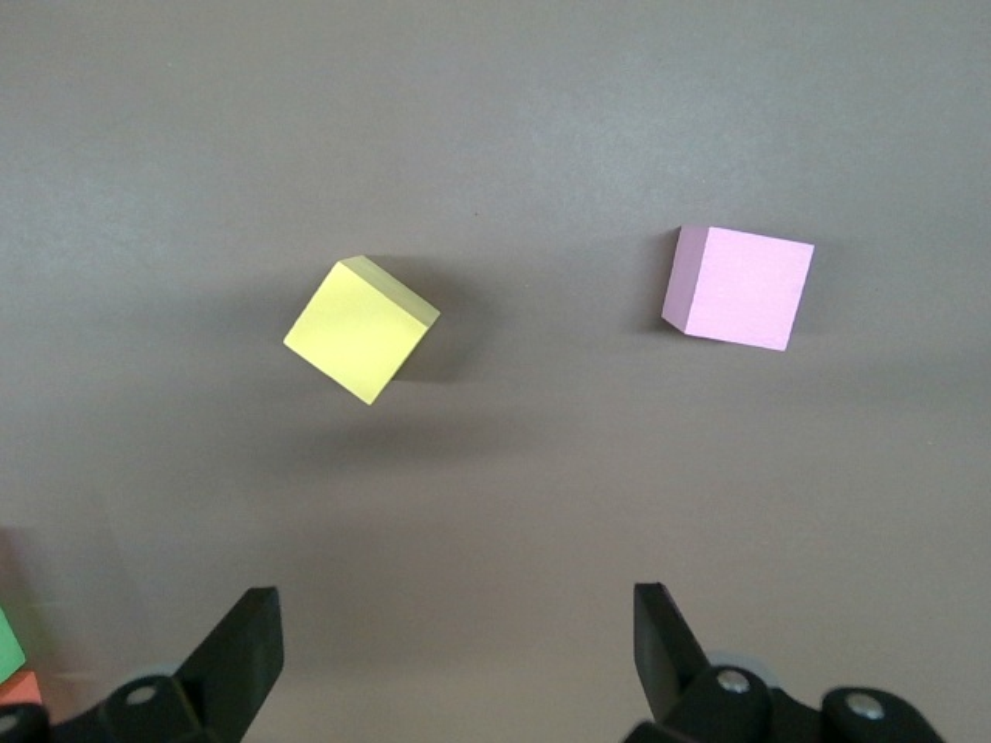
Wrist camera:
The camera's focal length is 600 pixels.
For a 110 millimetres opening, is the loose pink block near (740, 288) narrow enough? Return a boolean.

true

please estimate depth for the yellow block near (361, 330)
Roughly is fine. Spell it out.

three hundred forty-four millimetres

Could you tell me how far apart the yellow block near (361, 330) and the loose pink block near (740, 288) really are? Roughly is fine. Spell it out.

two hundred fourteen millimetres

